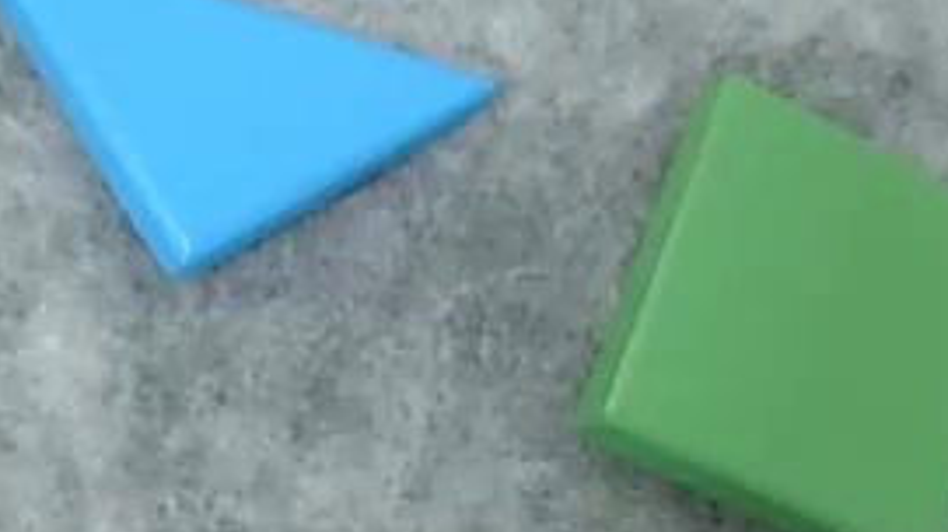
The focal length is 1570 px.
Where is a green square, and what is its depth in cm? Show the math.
Location: (816, 327)
Edge pixels: (742, 509), (896, 156)
Apparent span = sqrt((896 - 742)^2 + (509 - 156)^2) = 385 px
True span: about 3.6 cm
Depth = focal length * true span / apparent span = 1570 * 3.6 / 385 = 14.7 cm
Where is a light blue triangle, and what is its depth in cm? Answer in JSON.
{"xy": [218, 110], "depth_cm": 13.5}
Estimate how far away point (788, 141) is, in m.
0.14
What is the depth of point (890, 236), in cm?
14.5
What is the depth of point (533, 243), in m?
0.15
